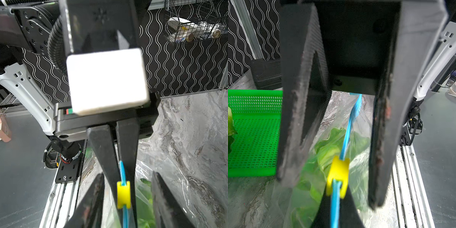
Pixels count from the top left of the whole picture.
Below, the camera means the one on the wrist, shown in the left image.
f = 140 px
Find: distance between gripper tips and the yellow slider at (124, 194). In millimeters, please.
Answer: It measures 8 mm.
